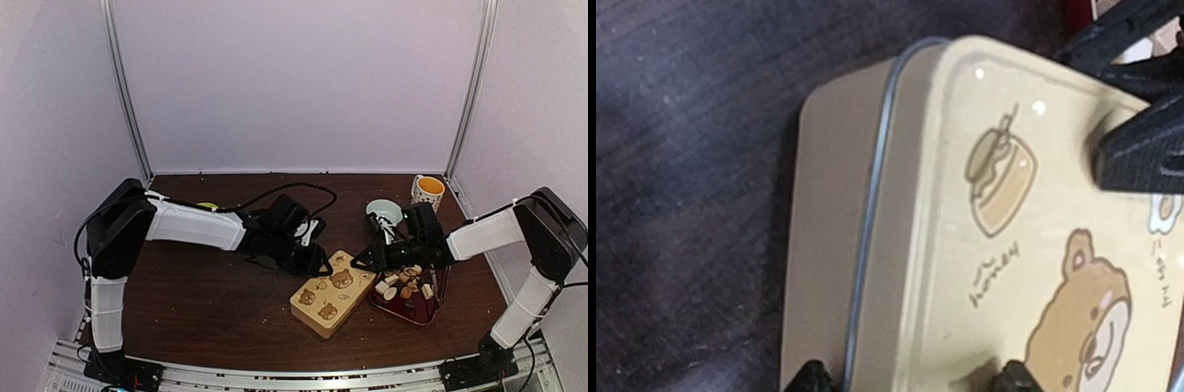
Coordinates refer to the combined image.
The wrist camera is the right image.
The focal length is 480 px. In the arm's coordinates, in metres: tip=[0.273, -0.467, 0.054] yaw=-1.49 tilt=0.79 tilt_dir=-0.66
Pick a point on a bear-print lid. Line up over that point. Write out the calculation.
Bear-print lid: pixel (1010, 208)
Spot straight below the gripper: (912, 384)
Offset right in the image ≈ 0.014 m
Offset up in the image ≈ 0.038 m
Image right, in the arm's axes = (cos(yaw), sin(yaw)) = (cos(-1.49), sin(-1.49)) = (0.081, -0.997)
Image up, in the arm's axes = (-sin(yaw), cos(yaw)) = (0.997, 0.081)
Move = offset right × image right + offset up × image up = 0.014 × (0.081, -0.997) + 0.038 × (0.997, 0.081) = (0.039, -0.011) m
Target = tip + move = (0.273, -0.467) + (0.039, -0.011) = (0.312, -0.478) m
Length of the move = √(0.039² + (-0.011)²) = 0.041 m
Lined up to begin with (within 0.02 m)? 0.041 ≥ 0.02, so no
